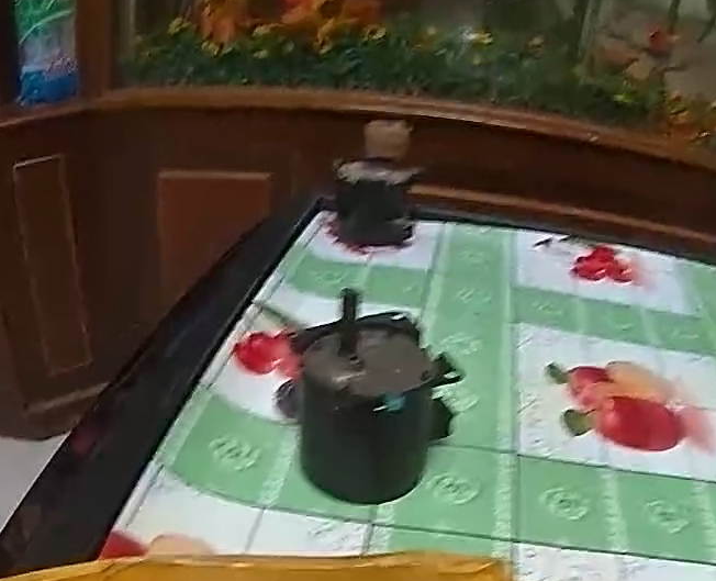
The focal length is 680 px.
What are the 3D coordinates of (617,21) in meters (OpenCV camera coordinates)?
(0.461, -0.533, 1.143)

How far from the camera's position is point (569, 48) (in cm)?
117.9

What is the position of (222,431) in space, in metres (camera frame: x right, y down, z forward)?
(-0.065, 0.065, 0.313)

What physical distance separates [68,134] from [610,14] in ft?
3.414

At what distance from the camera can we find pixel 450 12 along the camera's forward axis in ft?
3.845

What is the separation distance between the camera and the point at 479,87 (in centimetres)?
121.4

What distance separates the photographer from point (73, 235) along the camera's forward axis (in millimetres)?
1330

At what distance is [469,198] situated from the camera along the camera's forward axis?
122.9cm

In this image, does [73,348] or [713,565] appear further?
[73,348]

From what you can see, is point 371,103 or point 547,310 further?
point 371,103

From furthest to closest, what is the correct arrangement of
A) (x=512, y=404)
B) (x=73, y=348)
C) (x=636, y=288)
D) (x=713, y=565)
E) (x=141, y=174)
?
(x=73, y=348) > (x=141, y=174) > (x=636, y=288) > (x=512, y=404) > (x=713, y=565)

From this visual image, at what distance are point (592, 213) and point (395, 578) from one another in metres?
1.133

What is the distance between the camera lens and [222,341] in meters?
0.372

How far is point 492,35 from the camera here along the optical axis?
1.191 meters

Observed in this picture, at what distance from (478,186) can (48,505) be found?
1.062 m

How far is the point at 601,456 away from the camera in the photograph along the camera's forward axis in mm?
316

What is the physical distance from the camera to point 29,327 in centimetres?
134.7

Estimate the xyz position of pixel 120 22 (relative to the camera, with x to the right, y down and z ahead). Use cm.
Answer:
(-47.5, -55.6, 122.5)

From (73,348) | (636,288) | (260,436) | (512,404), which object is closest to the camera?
(260,436)

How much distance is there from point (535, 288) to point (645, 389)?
0.132 meters

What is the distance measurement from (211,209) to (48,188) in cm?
34.2

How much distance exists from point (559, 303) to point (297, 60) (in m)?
0.903

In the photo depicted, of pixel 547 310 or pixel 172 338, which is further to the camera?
pixel 547 310
